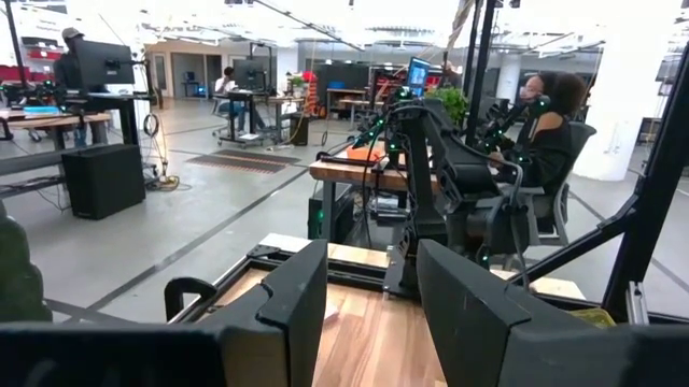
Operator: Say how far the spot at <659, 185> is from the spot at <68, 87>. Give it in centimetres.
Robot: 431 centimetres.
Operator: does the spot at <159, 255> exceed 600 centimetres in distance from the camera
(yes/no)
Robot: No.
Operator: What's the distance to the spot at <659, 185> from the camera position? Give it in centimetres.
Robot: 55 centimetres.
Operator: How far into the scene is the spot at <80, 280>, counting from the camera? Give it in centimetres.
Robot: 221 centimetres.
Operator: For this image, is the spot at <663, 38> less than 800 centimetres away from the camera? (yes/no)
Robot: Yes.
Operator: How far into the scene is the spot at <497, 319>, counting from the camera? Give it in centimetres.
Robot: 6 centimetres.
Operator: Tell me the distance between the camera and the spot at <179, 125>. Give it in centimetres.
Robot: 594 centimetres.
